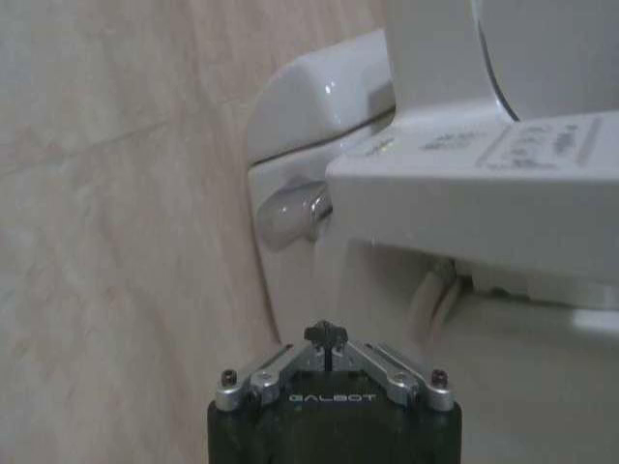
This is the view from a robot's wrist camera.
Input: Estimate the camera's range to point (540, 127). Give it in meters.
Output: 0.163
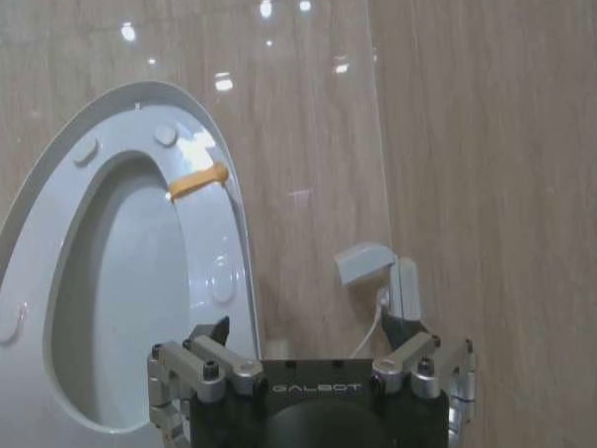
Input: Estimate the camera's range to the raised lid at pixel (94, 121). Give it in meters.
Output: 0.516
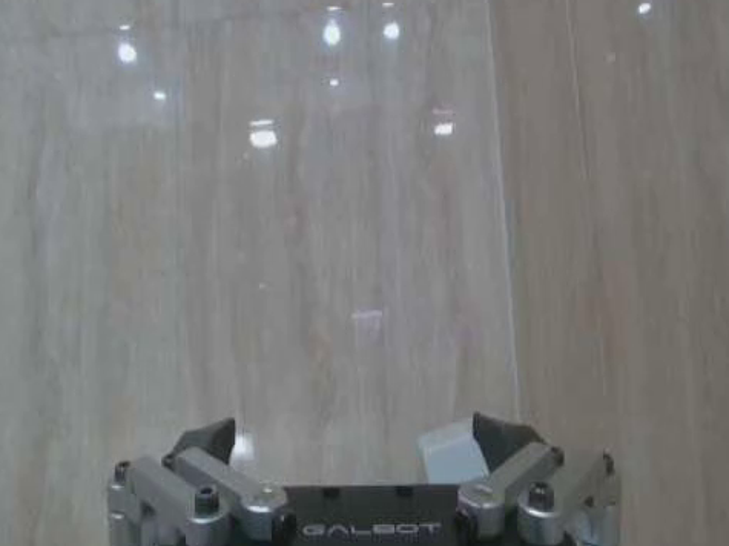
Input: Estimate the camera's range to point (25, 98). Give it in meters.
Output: 0.586
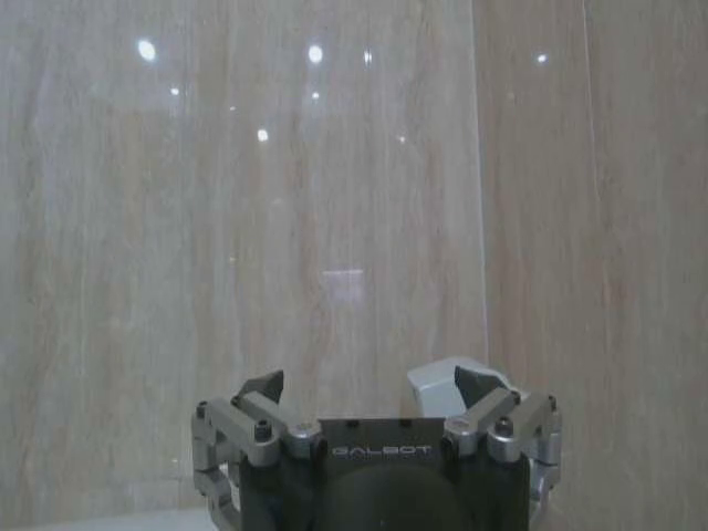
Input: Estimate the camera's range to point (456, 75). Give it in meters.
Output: 0.463
